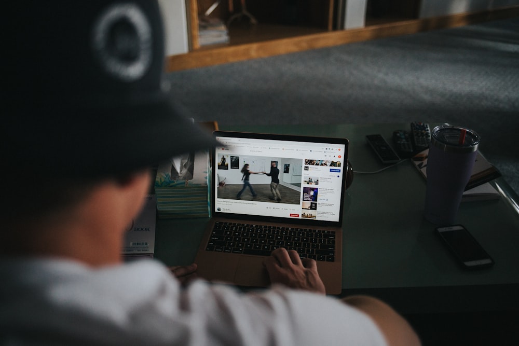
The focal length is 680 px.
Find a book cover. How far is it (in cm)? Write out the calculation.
Location: (477, 171)
Edges: (411, 160), (500, 176)
Size in pixels = sqrt((500 - 411)^2 + (176 - 160)^2) = 90 px
Physical size ≈ 21.5 cm
Depth = focal length * physical size / size in pixels = 680 * 21.5 / 90 = 162.4 cm
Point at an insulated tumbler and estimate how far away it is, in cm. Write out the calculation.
Location: (448, 171)
Edges: (438, 224), (458, 126)
Size in pixels = sqrt((458 - 438)^2 + (224 - 126)^2) = 100 px
Physical size ≈ 21.5 cm
Depth = focal length * physical size / size in pixels = 680 * 21.5 / 100 = 146.2 cm
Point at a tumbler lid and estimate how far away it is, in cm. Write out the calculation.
Location: (454, 138)
Edges: (431, 135), (479, 142)
Size in pixels = sqrt((479 - 431)^2 + (142 - 135)^2) = 49 px
Physical size ≈ 10.5 cm
Depth = focal length * physical size / size in pixels = 680 * 10.5 / 49 = 145.7 cm
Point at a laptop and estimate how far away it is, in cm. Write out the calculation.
Location: (271, 213)
Edges: (215, 280), (329, 138)
Size in pixels = sqrt((329 - 215)^2 + (280 - 138)^2) = 182 px
Physical size ≈ 40.0 cm
Depth = focal length * physical size / size in pixels = 680 * 40.0 / 182 = 149.5 cm
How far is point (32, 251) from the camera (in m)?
0.85
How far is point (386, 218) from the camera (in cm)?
153.6
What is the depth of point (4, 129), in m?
0.82
